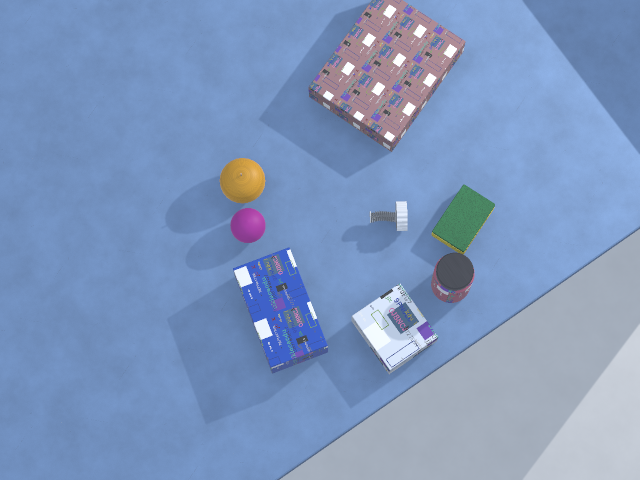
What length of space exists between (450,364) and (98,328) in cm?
87.6

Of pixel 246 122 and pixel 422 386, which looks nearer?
pixel 246 122

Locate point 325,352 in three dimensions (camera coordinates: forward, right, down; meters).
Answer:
(2.784, 0.009, 0.179)

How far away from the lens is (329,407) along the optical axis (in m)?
2.774

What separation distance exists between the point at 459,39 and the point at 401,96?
0.445 ft

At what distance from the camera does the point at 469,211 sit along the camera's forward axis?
2814 millimetres

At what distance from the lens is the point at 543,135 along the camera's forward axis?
113.01 inches

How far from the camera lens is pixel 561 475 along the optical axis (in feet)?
11.077

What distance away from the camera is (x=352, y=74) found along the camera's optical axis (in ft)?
9.309

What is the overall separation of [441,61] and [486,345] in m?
0.782

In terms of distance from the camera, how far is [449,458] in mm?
3385

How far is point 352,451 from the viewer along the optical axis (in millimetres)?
3389

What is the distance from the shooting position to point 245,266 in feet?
9.049

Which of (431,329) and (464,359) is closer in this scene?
(431,329)

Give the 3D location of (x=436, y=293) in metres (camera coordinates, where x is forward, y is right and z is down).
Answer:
(2.786, 0.185, 0.085)

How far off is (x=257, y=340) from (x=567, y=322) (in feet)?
2.854

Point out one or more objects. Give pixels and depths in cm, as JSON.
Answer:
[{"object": "sponge", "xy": [463, 219], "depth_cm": 281.1}, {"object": "box", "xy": [394, 328], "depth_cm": 275.5}]
